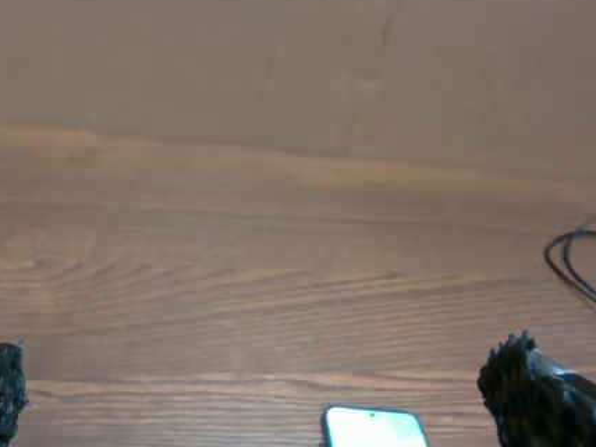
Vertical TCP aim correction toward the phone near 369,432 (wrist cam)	Down.
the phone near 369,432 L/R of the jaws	Right.
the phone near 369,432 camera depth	0.332 m.
